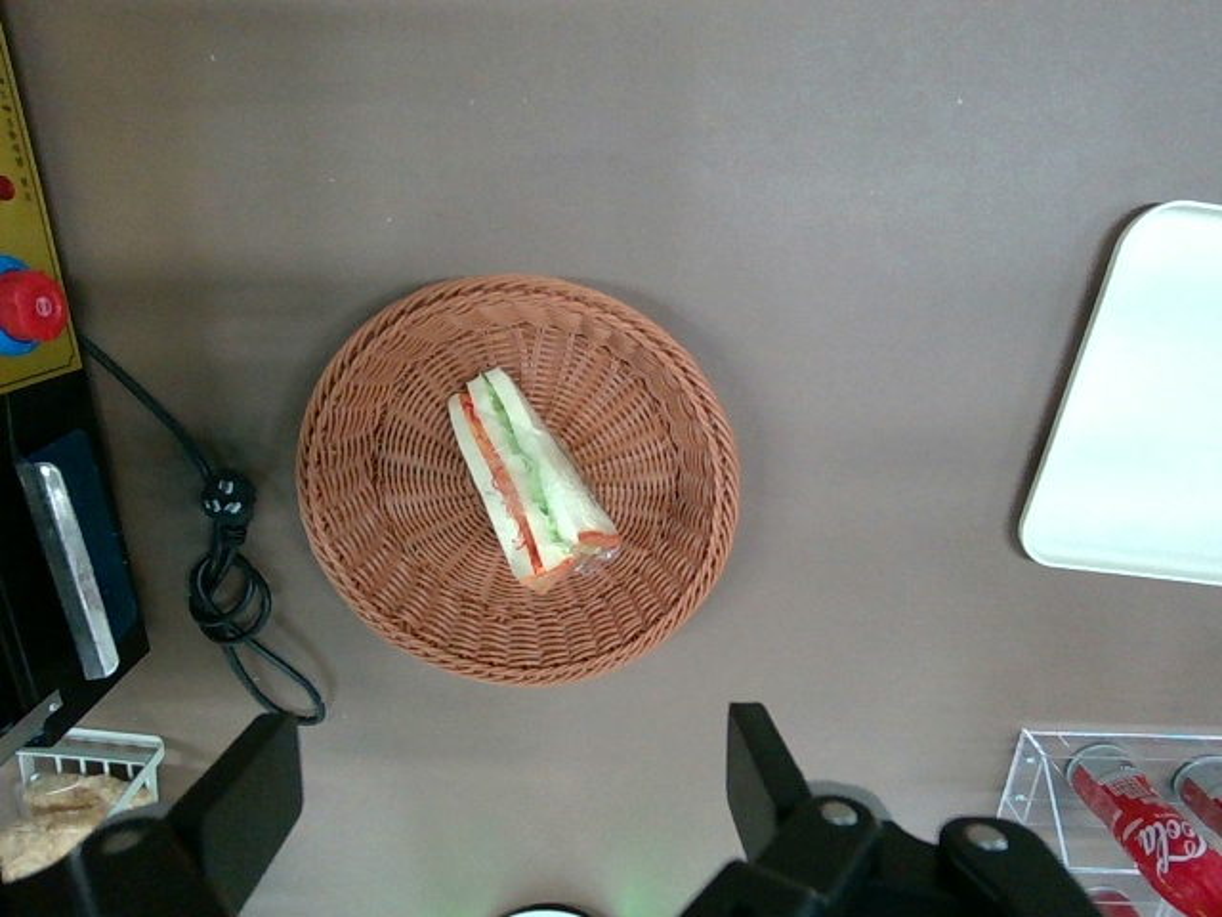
Query: Which has the shorter real-world length, the sandwich or the basket near (x=405, y=545)?
A) the sandwich
B) the basket
Result: A)
Query: Toward the basket near (x=405, y=545), how far does the sandwich near (x=548, y=524) need to go in each camera direction: left/right, up/down, forward/back?
A) 11.8 cm to the left, then 2.5 cm down, then 11.9 cm forward
B) 11.8 cm to the left, then 2.5 cm up, then 11.9 cm forward
C) 11.8 cm to the right, then 2.5 cm up, then 11.9 cm forward
D) 11.8 cm to the right, then 2.5 cm down, then 11.9 cm forward
Result: A)
